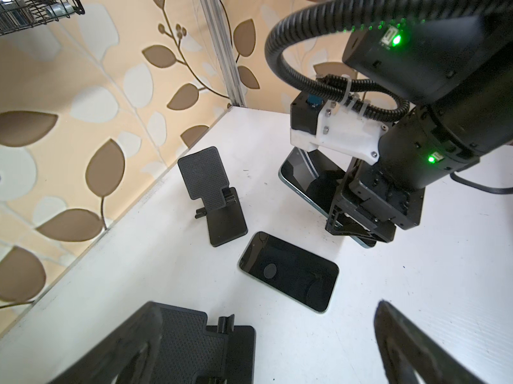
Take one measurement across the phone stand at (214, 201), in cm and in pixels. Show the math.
Actual size ≈ 15.5 cm
Edges: (198, 152), (228, 241)
Size in pixels = √((228 - 198)² + (241 - 152)²) = 94 px
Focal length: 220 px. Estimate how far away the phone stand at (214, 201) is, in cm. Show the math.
Depth = focal length · actual size / size in pixels = 220 · 15.5 / 94 = 36.3 cm
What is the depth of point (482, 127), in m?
0.13
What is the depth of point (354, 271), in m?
0.32
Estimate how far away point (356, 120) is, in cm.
20.0
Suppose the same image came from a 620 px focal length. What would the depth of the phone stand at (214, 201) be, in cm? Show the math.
Depth = focal length · actual size / size in pixels = 620 · 15.5 / 94 = 102.2 cm
